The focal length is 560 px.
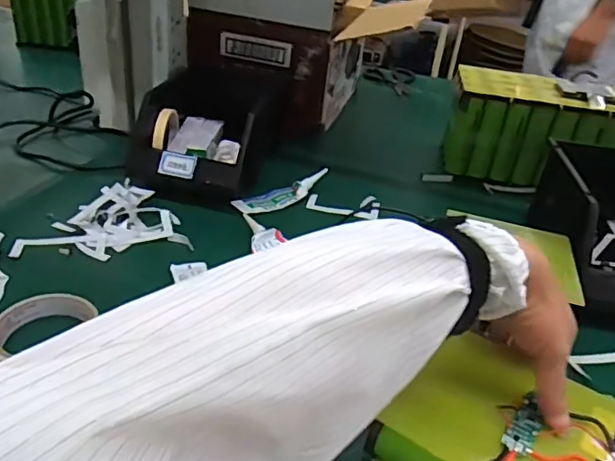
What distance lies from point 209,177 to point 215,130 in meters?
0.158

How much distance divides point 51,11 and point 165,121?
2.393 feet

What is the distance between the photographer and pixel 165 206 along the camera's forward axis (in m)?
0.714

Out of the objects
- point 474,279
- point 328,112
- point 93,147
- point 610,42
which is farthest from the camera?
point 610,42

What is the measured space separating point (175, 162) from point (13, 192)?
0.227 meters

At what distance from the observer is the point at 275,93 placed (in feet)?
2.677

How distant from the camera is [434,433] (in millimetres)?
379

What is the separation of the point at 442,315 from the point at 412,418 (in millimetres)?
114

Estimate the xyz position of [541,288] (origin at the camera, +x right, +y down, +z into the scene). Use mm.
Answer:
(158, 40, 382)

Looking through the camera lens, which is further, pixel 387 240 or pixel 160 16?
pixel 160 16

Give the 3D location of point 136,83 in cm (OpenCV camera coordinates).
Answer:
(-26.7, -23.0, 86.2)

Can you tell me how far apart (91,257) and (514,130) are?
62.1 cm

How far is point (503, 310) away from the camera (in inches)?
14.26

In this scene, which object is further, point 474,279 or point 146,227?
point 146,227

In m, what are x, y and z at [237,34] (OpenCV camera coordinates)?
(-0.116, -0.325, 0.922)

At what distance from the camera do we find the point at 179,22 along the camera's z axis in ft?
2.692

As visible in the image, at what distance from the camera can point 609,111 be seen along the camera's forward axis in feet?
2.601

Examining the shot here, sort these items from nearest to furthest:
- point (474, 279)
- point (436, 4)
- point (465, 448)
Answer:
1. point (474, 279)
2. point (465, 448)
3. point (436, 4)

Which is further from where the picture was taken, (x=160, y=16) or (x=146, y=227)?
(x=160, y=16)

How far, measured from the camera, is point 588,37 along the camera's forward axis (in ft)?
4.435

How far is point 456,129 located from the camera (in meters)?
0.870

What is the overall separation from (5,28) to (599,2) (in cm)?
156.3

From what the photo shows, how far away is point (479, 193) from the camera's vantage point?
85.0 centimetres
